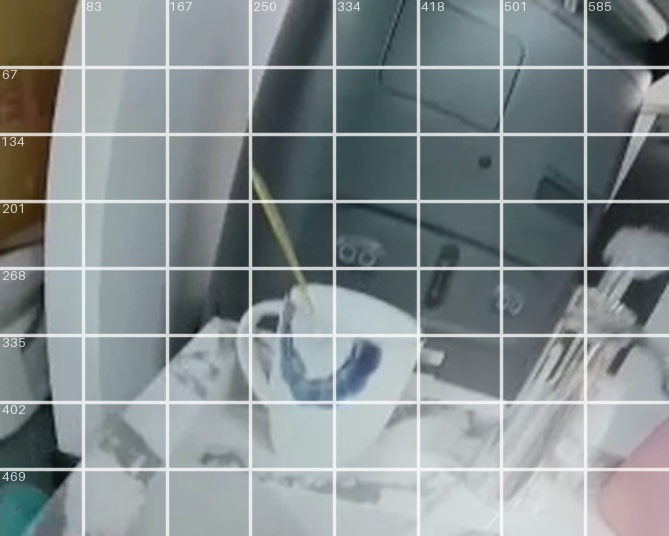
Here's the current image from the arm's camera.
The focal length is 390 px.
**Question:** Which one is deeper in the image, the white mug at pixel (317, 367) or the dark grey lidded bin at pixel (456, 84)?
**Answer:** The dark grey lidded bin.

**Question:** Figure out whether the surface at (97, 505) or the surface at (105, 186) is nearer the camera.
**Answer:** The surface at (97, 505).

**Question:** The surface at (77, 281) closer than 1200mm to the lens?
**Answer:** Yes.

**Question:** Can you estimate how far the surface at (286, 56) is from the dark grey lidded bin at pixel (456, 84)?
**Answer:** 204mm.

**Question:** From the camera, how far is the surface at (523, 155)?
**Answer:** 499mm.

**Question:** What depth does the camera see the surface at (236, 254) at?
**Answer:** 538mm.

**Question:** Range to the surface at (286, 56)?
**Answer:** 504mm.

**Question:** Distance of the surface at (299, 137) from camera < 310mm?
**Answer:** No.

